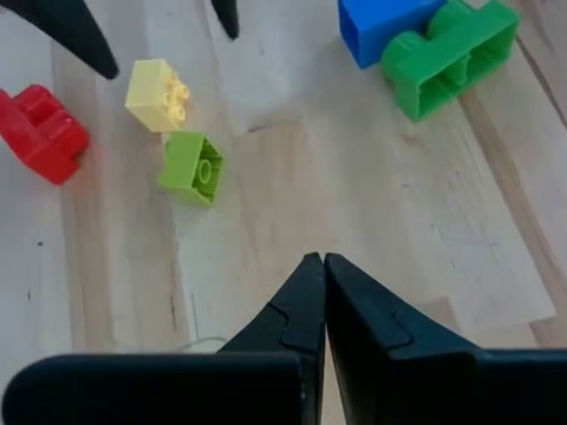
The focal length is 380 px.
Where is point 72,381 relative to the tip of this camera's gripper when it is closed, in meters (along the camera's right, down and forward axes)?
(-0.033, -0.002, -0.073)

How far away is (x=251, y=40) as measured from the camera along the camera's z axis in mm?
258

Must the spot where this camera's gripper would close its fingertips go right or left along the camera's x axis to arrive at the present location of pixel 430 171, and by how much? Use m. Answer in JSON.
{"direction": "right", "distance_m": 0.066}

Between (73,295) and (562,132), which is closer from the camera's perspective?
(562,132)

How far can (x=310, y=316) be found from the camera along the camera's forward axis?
6.9cm

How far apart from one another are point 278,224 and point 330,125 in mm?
67

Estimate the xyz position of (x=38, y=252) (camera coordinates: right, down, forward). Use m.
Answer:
(-0.154, 0.025, 0.245)

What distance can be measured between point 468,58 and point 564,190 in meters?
0.08

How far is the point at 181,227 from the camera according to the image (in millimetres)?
228

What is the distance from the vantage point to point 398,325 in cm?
6.5

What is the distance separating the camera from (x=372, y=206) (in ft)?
0.68

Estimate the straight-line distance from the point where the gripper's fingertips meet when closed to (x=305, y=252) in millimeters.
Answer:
99

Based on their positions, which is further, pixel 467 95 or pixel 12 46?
pixel 12 46

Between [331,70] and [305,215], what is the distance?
9.5 cm

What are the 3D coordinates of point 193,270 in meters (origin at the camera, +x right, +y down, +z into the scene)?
(-0.051, 0.033, 0.218)

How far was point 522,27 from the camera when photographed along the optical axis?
21.8 cm

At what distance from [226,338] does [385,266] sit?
0.09 metres

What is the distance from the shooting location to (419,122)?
0.705 feet

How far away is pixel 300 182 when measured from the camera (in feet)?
0.72

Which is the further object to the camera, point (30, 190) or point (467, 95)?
point (30, 190)

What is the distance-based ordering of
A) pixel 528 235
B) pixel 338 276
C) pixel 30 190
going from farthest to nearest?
pixel 30 190, pixel 528 235, pixel 338 276

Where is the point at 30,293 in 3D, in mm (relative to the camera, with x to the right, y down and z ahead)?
(-154, 49, 237)

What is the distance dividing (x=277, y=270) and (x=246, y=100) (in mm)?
110

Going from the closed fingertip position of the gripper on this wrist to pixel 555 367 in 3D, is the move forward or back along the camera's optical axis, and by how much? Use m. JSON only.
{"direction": "back", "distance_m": 0.074}

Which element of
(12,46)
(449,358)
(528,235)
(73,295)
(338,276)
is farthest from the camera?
(12,46)

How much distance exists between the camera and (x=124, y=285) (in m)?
0.23

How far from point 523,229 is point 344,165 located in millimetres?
97
